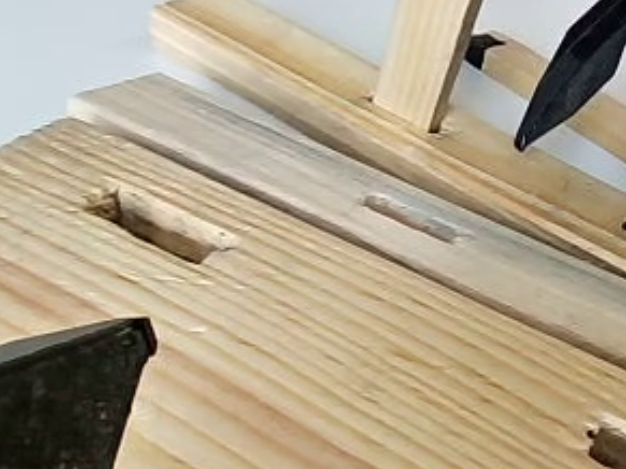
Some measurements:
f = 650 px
Would the surface at (463, 224) be more than 40 cm from the camera in this shot? (Y/N)
=> N
please estimate depth for the surface at (171, 194)
=> Estimated at 18.9 cm.
Could you estimate how far the surface at (575, 31) is from the camera?
=> The depth is 22.9 cm.
Figure out whether the surface at (250, 218) or the surface at (409, 186) is nearer the camera.
=> Pretty sure it's the surface at (250, 218).
